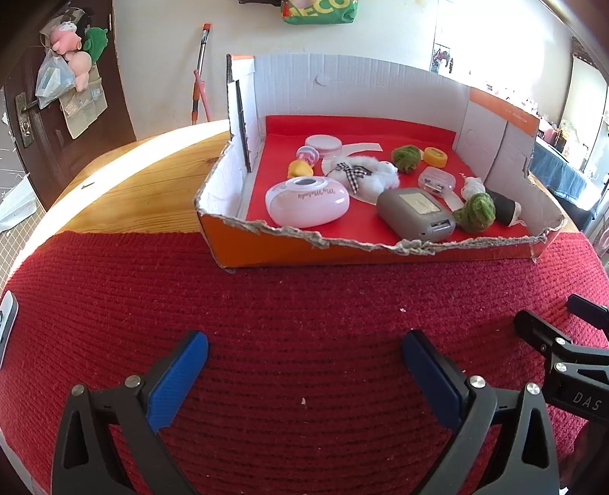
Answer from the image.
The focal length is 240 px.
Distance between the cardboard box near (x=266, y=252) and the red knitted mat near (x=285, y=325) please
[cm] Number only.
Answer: 3.8
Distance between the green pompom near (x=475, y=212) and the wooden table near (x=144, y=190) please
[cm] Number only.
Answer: 31.5
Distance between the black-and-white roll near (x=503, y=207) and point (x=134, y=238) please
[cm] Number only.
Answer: 31.5
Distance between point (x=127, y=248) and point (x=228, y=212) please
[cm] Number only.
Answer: 9.6
